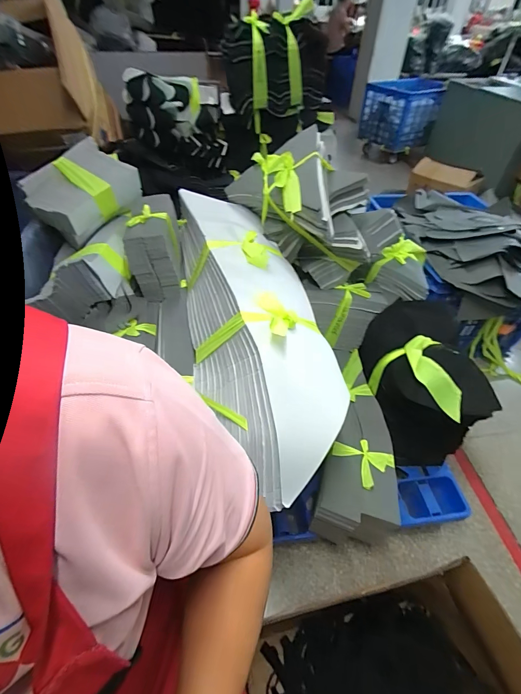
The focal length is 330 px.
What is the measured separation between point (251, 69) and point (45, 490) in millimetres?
1776

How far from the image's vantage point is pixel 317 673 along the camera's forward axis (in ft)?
2.671

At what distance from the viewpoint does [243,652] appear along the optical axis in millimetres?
286

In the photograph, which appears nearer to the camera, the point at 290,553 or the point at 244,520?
the point at 244,520

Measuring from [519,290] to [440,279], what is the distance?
248mm

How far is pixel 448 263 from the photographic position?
1.333 m

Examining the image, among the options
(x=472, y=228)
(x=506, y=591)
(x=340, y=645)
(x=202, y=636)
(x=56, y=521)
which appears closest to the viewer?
(x=56, y=521)

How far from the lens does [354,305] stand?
1.143 m

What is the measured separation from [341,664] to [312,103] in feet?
6.953

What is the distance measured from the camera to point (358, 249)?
101.3 centimetres

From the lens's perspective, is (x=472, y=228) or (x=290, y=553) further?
(x=472, y=228)

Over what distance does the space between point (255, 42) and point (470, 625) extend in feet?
6.736

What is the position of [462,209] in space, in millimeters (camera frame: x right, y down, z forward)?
(912, -621, 1495)

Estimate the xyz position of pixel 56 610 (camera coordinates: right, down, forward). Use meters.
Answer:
(-0.107, 0.139, 0.175)

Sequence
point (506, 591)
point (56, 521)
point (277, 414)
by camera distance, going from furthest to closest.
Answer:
point (506, 591) > point (277, 414) > point (56, 521)

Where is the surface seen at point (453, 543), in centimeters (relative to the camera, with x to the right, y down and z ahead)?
(61.7, 63.1, 106.1)

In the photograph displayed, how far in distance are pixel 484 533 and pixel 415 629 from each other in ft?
1.315

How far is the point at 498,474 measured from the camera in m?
1.237

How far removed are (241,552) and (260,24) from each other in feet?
5.974

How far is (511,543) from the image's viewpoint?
1068 millimetres

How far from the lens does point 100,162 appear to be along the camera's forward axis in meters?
1.061

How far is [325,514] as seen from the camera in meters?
0.837

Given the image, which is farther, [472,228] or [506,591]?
[472,228]
